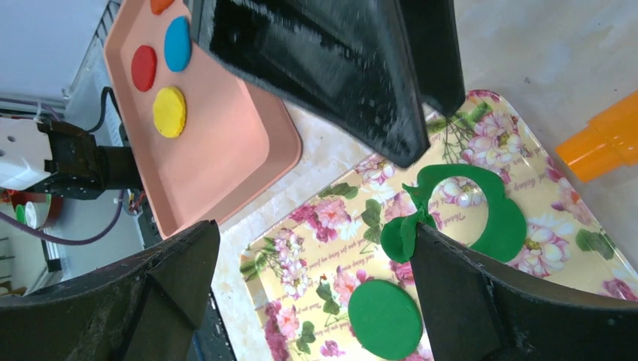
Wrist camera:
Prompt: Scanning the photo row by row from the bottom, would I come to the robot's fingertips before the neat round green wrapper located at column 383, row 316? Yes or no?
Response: No.

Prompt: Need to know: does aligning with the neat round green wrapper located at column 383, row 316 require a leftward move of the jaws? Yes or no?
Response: No.

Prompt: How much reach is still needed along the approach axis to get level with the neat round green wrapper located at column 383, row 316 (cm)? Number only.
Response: 0.6

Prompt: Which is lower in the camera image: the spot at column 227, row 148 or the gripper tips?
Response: The gripper tips.

